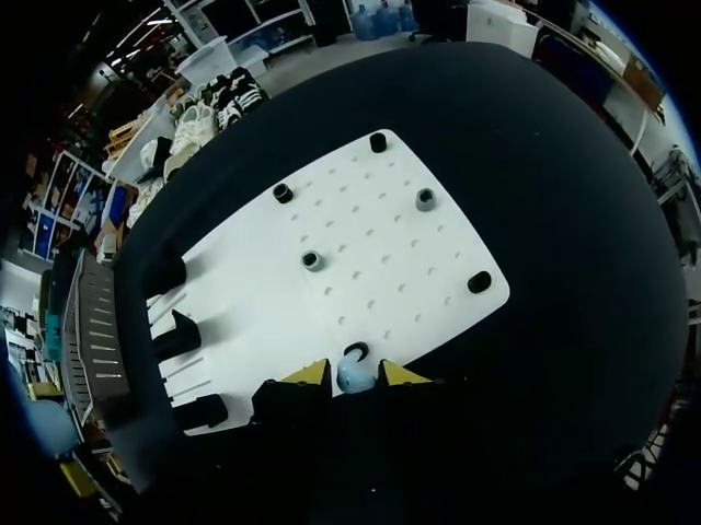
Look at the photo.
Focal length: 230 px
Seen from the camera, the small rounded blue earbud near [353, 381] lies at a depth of 9 cm.
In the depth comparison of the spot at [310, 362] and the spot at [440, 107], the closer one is the spot at [310, 362].
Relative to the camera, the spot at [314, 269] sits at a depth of 14 cm.
